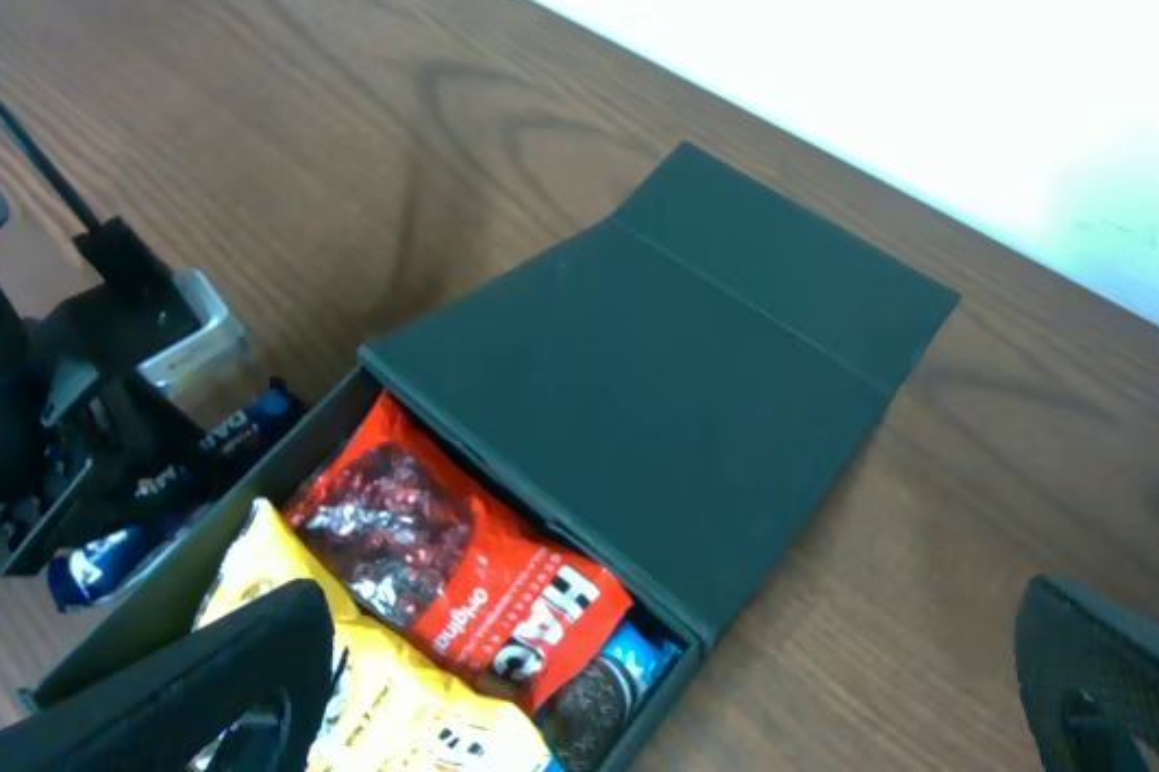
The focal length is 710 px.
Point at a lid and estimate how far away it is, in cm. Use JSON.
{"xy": [662, 377], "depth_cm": 35.1}
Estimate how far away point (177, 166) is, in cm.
48.4
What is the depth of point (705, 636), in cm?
26.3
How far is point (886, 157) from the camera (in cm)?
44.2
